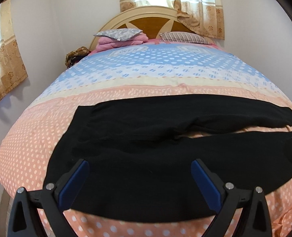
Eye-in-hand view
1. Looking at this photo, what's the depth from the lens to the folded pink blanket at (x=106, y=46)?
The folded pink blanket at (x=106, y=46) sits about 110.7 cm away.
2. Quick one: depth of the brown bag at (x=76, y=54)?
129.3 cm.
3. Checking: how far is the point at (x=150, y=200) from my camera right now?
About 14.6 cm from the camera.
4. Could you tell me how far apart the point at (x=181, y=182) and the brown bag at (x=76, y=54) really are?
Looks like 176.5 cm.
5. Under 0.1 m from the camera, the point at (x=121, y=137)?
Nope.
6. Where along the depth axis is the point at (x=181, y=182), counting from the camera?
I'd estimate 16.3 cm.
